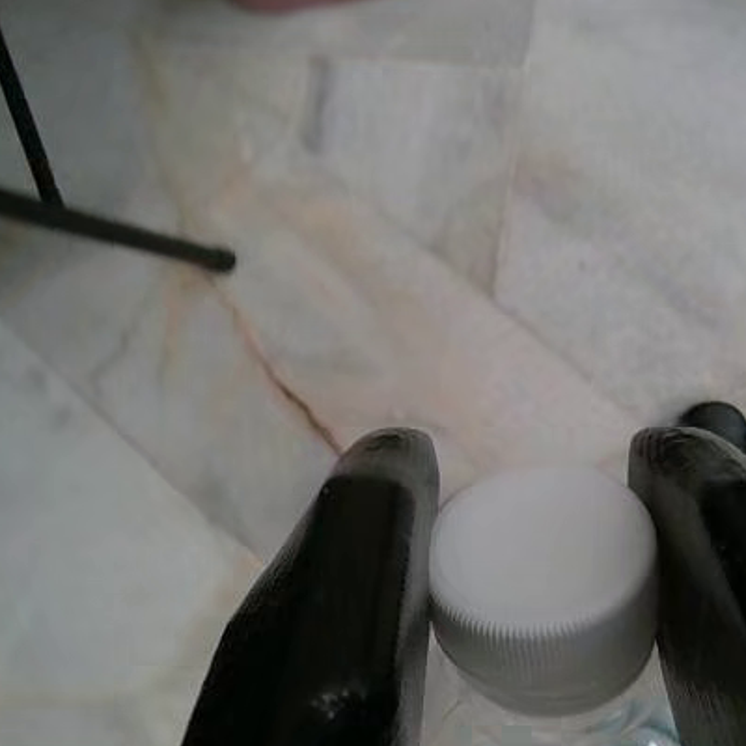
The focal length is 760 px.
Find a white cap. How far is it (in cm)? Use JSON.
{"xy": [543, 575], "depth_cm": 8.4}
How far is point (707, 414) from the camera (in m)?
0.604
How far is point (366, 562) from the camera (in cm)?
6.9
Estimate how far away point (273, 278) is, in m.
0.706
